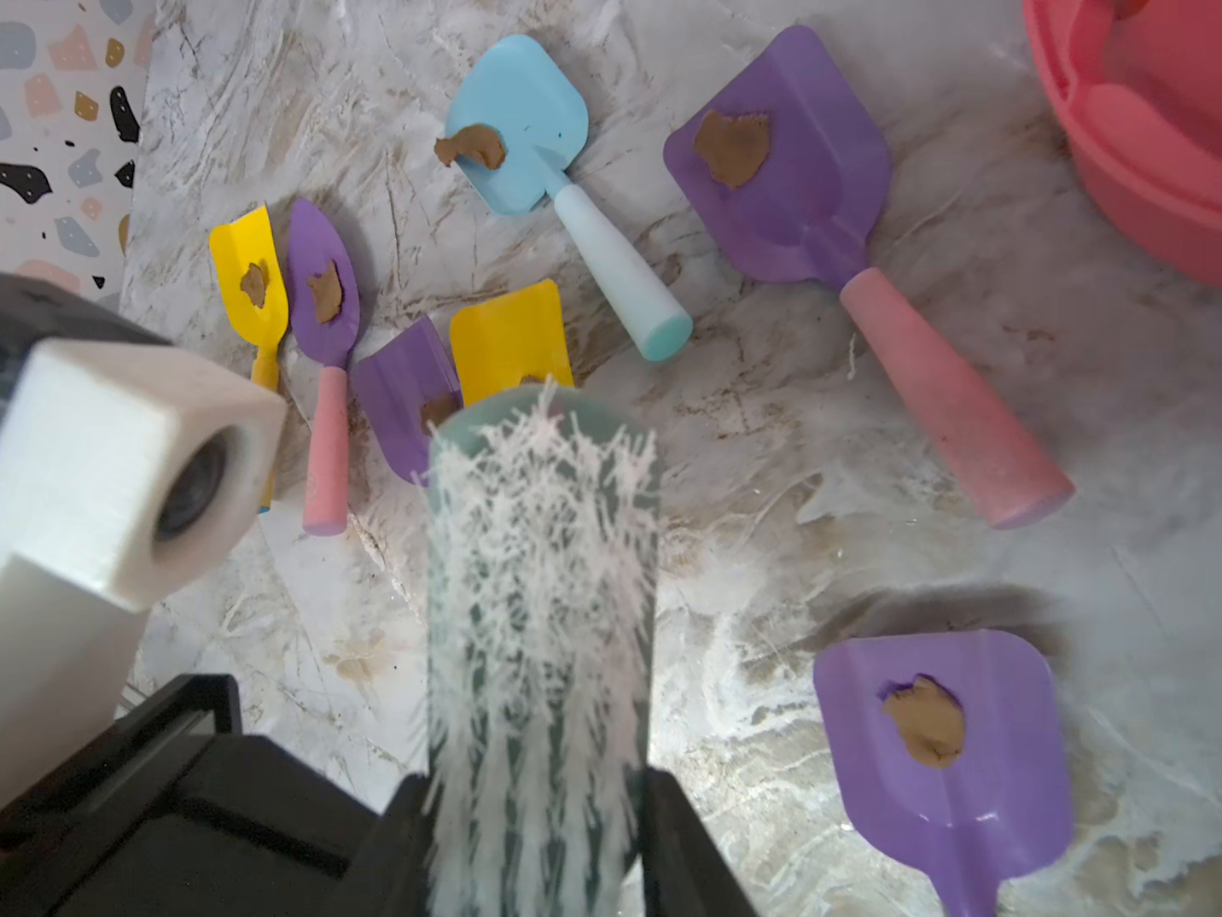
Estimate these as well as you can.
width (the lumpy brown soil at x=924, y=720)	0.9 inches
